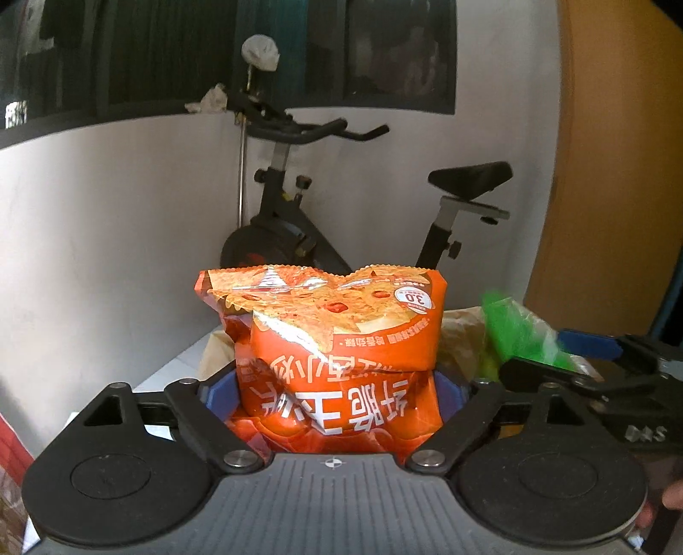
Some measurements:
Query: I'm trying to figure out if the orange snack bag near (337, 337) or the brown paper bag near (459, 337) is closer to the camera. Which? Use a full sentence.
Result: For the orange snack bag near (337, 337) versus the brown paper bag near (459, 337), closer to the camera is the orange snack bag.
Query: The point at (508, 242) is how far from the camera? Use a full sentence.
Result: From the lens, the point at (508, 242) is about 101.4 cm away.
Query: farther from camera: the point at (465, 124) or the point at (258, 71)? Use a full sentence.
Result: Of the point at (465, 124) and the point at (258, 71), the more remote from the camera is the point at (258, 71).
